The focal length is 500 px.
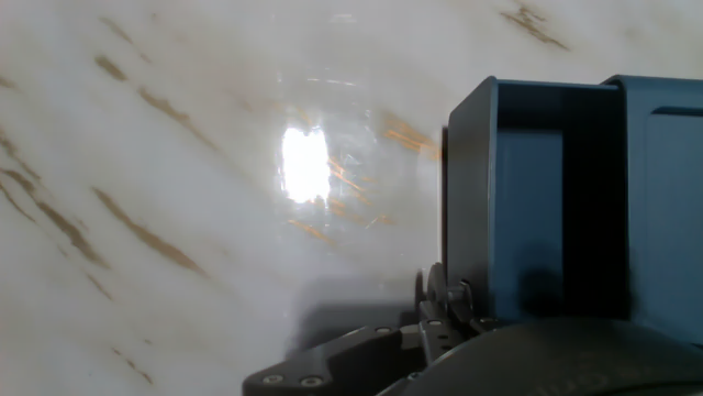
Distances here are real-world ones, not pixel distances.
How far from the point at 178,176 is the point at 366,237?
108mm

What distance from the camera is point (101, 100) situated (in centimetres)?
27.1

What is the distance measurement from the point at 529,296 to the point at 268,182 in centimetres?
15.0

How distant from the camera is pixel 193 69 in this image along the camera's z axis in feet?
0.90

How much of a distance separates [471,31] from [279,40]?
0.361ft

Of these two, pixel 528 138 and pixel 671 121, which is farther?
pixel 528 138

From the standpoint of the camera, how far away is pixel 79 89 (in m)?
0.27

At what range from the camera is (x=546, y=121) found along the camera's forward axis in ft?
0.80

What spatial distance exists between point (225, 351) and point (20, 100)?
174mm

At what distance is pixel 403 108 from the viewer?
282 mm

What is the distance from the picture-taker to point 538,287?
25.1cm

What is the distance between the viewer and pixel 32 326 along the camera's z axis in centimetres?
26.0

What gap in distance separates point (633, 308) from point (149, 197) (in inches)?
9.37

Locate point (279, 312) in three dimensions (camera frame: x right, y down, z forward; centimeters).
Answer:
(-4.3, 6.1, 26.9)

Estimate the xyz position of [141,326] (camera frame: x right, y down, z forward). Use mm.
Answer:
(-115, 67, 264)

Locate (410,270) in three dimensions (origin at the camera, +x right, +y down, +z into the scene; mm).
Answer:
(29, 39, 276)

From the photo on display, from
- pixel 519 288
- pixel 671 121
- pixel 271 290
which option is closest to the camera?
pixel 671 121

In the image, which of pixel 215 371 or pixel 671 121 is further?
pixel 215 371

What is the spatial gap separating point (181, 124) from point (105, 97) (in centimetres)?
4.3

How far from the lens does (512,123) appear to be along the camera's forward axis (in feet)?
0.81

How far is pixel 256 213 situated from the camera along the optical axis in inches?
10.72

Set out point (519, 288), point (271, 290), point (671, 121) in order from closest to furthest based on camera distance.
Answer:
point (671, 121)
point (519, 288)
point (271, 290)
